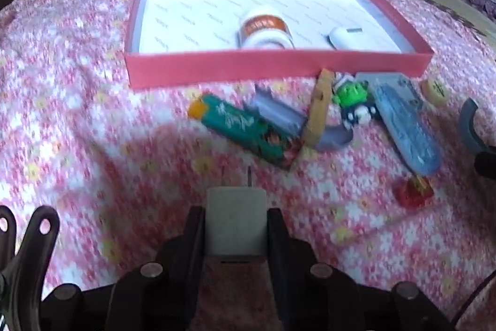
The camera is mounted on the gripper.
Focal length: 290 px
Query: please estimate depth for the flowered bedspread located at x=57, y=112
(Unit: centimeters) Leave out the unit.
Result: 18.3
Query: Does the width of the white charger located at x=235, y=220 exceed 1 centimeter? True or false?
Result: true
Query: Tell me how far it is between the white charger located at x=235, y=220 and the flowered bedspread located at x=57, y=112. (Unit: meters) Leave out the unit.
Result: 0.160
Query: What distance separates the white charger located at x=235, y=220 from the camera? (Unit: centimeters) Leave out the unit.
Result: 10.7
